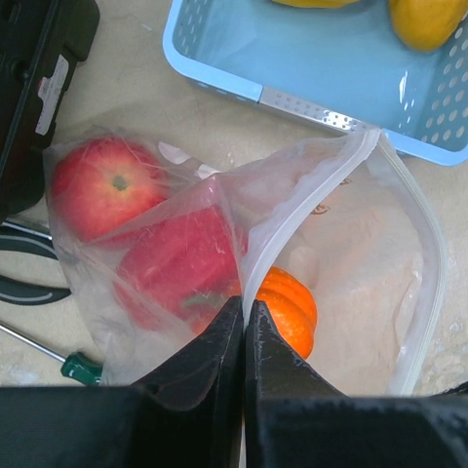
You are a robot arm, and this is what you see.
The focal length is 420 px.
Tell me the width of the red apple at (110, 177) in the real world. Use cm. 7.0 centimetres, roughly.
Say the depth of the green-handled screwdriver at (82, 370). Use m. Roughly 0.325 metres.
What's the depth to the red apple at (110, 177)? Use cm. Looks like 25.4 centimetres.
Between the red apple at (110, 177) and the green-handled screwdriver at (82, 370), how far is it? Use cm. It comes to 16.4 centimetres.
